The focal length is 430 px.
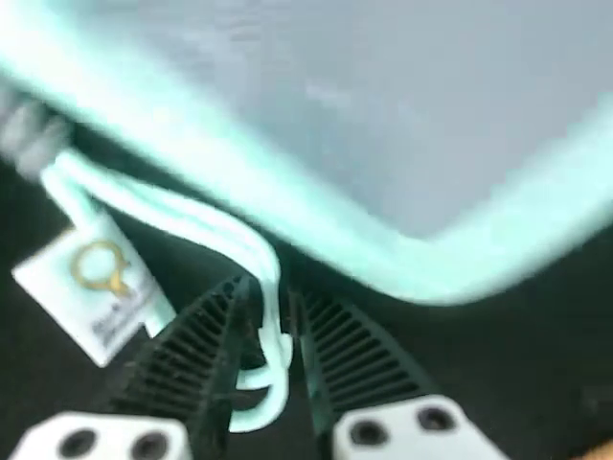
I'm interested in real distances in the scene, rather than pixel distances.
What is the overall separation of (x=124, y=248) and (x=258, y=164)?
0.046m

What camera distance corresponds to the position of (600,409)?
0.150 meters

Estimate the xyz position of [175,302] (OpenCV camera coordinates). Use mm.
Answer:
(-39, 25, 137)

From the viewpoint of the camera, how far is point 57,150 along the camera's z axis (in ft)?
0.374

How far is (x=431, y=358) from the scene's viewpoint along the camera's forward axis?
0.143 meters

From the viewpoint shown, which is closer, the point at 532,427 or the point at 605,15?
the point at 605,15

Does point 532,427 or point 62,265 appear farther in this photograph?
point 532,427

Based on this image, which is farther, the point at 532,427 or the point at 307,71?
the point at 532,427

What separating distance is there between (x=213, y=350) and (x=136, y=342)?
53mm

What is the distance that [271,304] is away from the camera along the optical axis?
0.413ft

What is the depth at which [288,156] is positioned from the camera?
4.54 inches

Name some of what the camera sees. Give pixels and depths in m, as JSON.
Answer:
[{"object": "white tag", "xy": [91, 278], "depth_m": 0.123}]

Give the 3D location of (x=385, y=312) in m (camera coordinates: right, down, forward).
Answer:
(0.027, 0.028, 0.136)

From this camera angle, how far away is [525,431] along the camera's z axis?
0.513 ft

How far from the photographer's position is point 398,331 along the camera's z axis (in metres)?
0.139

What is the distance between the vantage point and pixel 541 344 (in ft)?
0.455

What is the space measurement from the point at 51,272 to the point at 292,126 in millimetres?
76

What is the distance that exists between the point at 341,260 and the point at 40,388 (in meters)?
0.116
